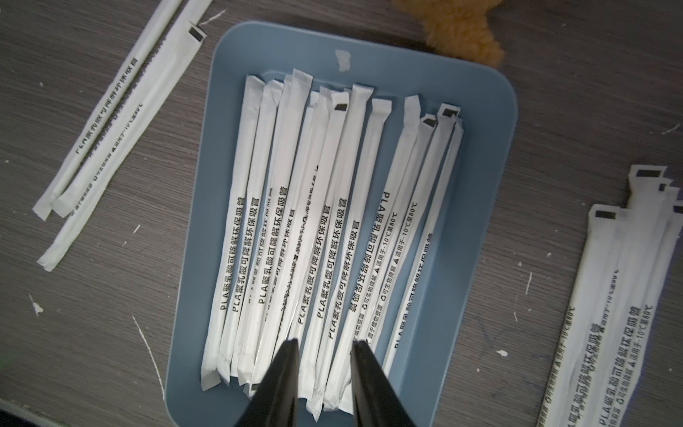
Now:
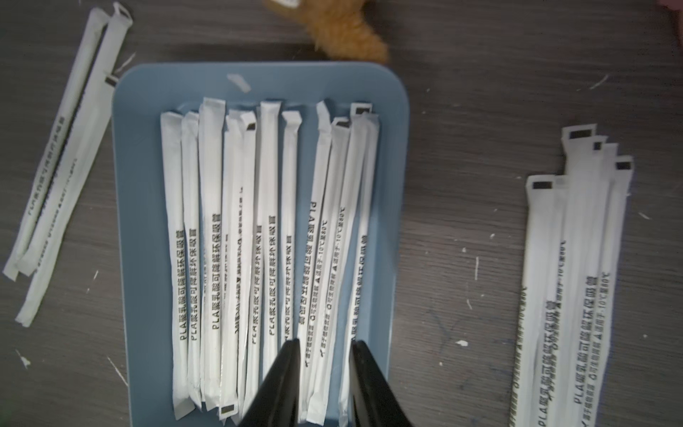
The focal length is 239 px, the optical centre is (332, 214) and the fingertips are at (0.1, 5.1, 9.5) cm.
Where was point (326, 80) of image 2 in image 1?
[434, 76]
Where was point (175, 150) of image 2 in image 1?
[253, 115]
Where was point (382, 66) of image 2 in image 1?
[499, 73]
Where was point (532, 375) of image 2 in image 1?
[566, 392]
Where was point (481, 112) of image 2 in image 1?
[559, 136]
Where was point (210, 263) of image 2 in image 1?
[268, 236]
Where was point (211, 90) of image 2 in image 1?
[307, 63]
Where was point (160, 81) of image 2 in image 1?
[264, 42]
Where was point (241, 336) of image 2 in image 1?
[286, 315]
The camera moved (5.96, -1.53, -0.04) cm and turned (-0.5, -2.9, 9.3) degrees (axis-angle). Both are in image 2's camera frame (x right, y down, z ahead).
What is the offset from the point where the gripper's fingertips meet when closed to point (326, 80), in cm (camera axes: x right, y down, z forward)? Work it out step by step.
Match in image 1: (434, 76)
Lens distortion: small
With the camera's turn undone = (434, 76) rotated by (0.5, 2.9, -9.3) degrees = (424, 54)
Shift in x = 424 − 326 = 98 px
Pixels from centre = 424 − 332 = 92 px
Depth = (focal length × move right − pixels from centre × move ahead) / shift = (239 × 5.96 − 92 × (-0.04)) / 98 = (1424.44 − (-3.68)) / 98 = 1428.12 / 98 = 14.6 cm
Right of the camera ≈ -0.3 cm
Down from the camera ≈ -7.7 cm
Offset = (right, down, depth) − fingertips = (-0.3, -7.7, 14.6) − (0.1, 5.1, 9.5) = (-0.4, -12.8, 5.1) cm
If I closed now, would that point be between the fingertips? no
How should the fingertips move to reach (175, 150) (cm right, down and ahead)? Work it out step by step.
Match in image 1: (253, 115)
Lens distortion: small
With the camera's turn undone = (253, 115) rotated by (0.5, 2.9, -9.3) degrees = (251, 127)
Shift in x = 251 − 175 = 76 px
Pixels from centre = 251 − 332 = -81 px
Depth = (focal length × move right − pixels from centre × move ahead) / shift = (239 × 5.96 − (-81) × (-0.04)) / 76 = (1424.44 − 3.24) / 76 = 1421.2 / 76 = 18.7 cm
Right of the camera ≈ -12.2 cm
Down from the camera ≈ -4.7 cm
Offset = (right, down, depth) − fingertips = (-12.2, -4.7, 18.7) − (0.1, 5.1, 9.5) = (-12.3, -9.8, 9.2) cm
If I closed now, would that point be between the fingertips? no
